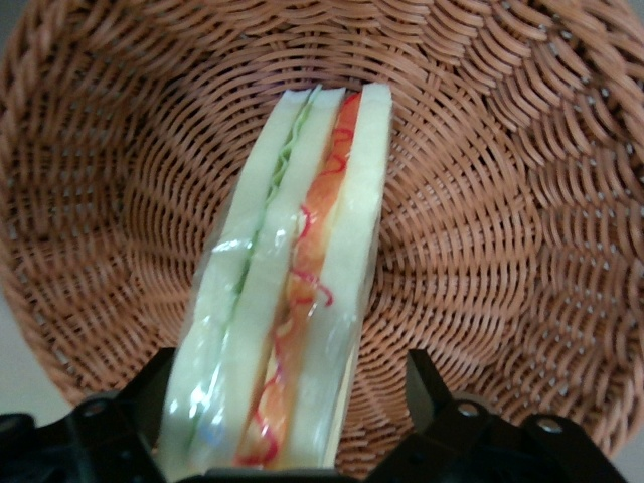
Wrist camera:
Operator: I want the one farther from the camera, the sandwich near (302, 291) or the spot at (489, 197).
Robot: the spot at (489, 197)
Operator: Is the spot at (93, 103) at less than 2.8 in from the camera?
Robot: nope
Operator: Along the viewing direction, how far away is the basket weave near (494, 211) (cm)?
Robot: around 17.5 cm
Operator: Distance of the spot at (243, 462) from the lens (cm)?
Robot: around 9.8 cm
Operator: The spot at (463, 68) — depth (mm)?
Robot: around 155 mm
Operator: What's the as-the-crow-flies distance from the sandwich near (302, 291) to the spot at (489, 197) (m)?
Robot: around 0.106 m
